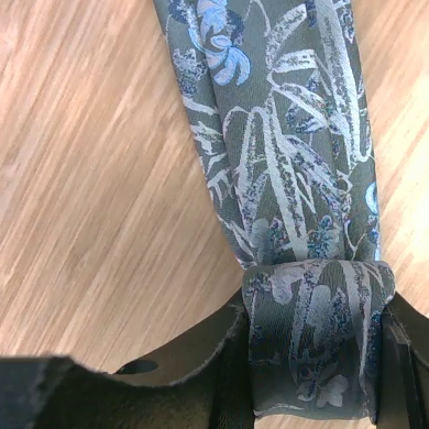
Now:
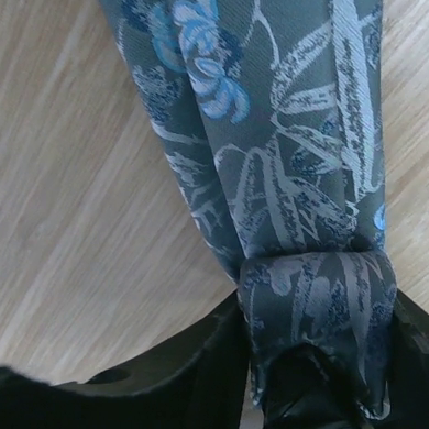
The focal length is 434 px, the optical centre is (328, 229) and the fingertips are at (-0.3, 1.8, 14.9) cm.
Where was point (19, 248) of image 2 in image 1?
[67, 278]
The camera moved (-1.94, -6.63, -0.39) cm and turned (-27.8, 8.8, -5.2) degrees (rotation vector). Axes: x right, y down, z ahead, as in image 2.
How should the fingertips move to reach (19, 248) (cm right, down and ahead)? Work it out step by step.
In image 1: (67, 278)
Lens distortion: small
With the camera's turn undone = (67, 278) rotated by (27.8, -8.8, 5.2) degrees = (-57, 17)
Disparity in y = 17 - 248 = -231 px
Pixels from centre = 17 - 229 = -212 px
Depth = (focal length · move down - pixels from centre · move ahead) / disparity = (434 · (-6.63) - (-212) · (-0.39)) / (-231) = (-2877.42 - 82.68) / (-231) = -2960.1 / (-231) = 12.8 cm
Right of the camera ≈ -9.3 cm
Down from the camera ≈ 0.6 cm
Offset = (right, down, depth) - fingertips = (-9.3, 0.6, 12.8) - (-0.3, 1.8, 14.9) = (-9.0, -1.2, -2.1) cm
Between the fingers? no
